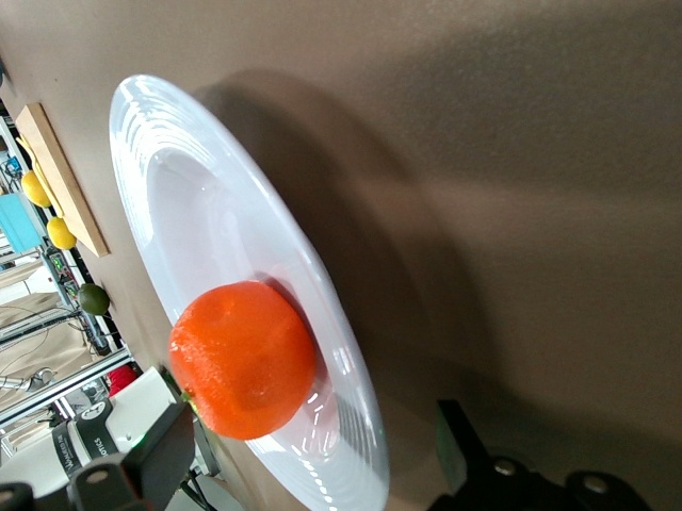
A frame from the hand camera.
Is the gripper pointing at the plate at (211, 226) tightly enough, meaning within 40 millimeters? no
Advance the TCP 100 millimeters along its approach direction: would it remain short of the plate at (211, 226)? no
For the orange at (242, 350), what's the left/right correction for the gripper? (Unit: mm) left: 31 millimeters
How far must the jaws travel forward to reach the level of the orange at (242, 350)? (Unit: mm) 10 millimeters
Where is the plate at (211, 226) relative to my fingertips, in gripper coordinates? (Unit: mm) left: 60 millimeters, then up: 69 millimeters, then forward: 67 millimeters
